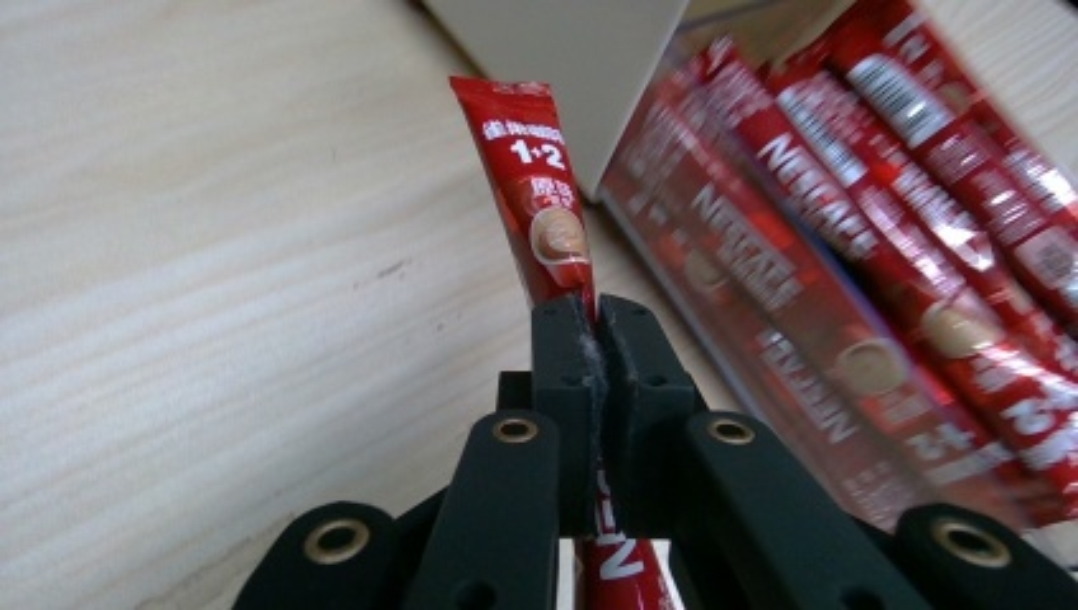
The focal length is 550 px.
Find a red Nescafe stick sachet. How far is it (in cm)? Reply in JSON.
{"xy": [949, 146], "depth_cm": 17.8}
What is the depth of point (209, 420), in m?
0.150
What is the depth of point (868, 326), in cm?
13.5
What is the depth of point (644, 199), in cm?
17.6
